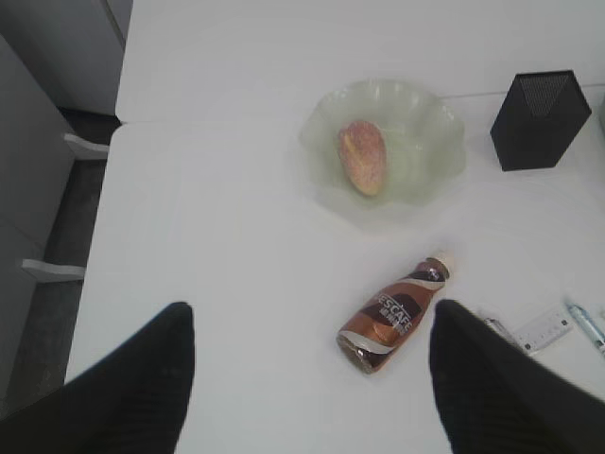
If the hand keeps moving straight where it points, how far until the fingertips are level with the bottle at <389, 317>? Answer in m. Something like 0.320 m.
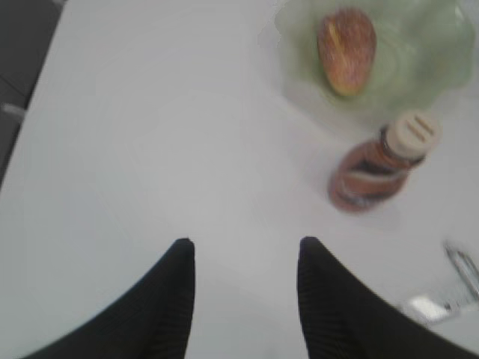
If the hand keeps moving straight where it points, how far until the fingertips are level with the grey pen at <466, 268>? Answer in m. Something like 0.204 m.
